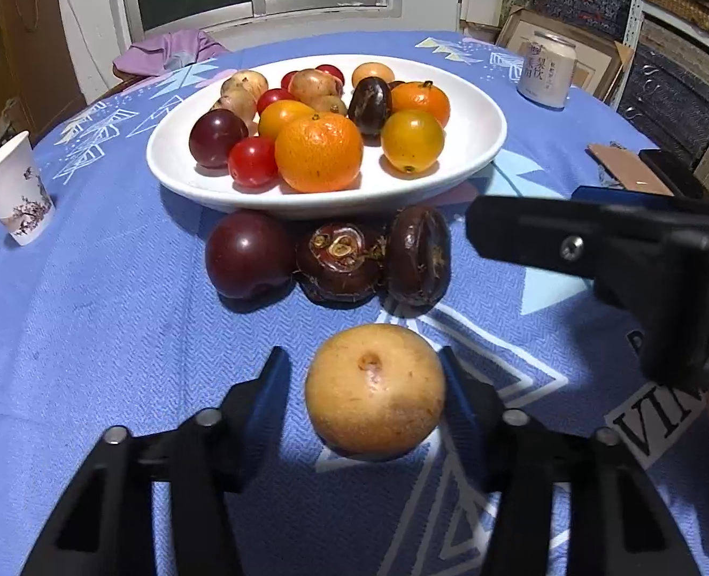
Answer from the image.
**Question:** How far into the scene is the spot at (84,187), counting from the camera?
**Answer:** 8.6 in

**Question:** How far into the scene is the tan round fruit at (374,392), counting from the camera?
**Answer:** 3.4 in

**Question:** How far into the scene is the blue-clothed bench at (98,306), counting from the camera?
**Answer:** 5.6 in

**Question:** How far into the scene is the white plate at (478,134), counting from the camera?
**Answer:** 8.0 in

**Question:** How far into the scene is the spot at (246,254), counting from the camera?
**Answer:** 5.0 in

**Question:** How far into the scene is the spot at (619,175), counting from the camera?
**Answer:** 8.1 in

